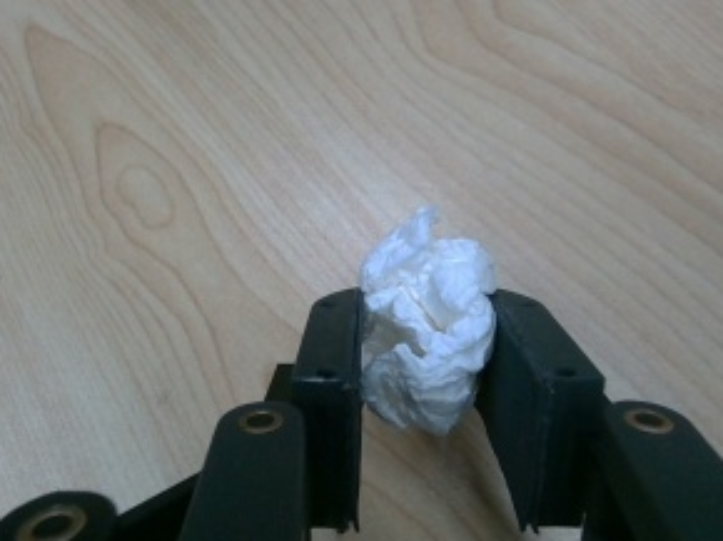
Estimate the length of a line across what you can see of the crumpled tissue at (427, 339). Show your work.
Real size ≈ 4.2 cm
Edges: (425, 210), (430, 429)
Size in the image = √((430 - 425)² + (429 - 210)²) = 219 px
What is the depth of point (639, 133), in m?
0.147
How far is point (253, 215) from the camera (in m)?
0.149
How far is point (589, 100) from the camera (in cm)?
15.3
